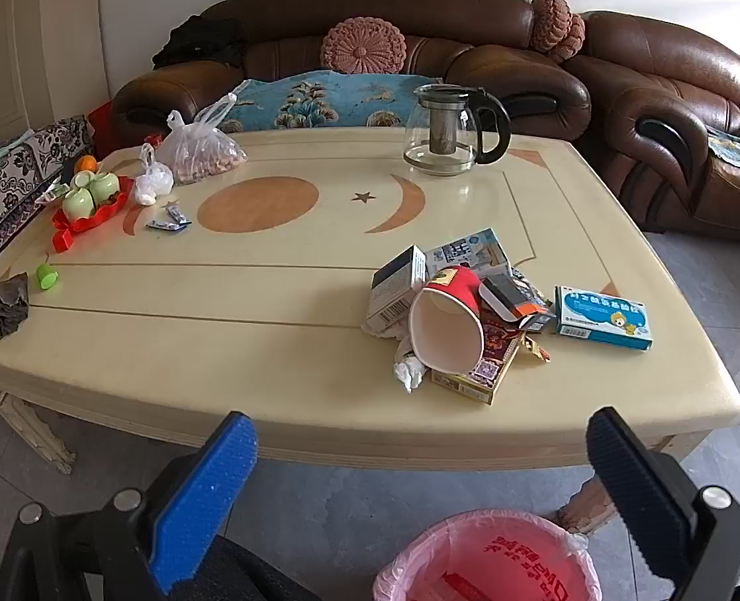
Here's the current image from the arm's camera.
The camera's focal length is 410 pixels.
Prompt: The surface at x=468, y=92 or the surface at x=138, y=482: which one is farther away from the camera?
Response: That's the surface at x=138, y=482.

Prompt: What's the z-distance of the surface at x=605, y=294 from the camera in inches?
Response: Roughly 18in.

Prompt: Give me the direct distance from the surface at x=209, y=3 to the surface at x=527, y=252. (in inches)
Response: About 92in.

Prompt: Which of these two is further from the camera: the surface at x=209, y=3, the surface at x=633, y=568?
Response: The surface at x=209, y=3.

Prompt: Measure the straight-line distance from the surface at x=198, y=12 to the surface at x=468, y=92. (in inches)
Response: approx 83in

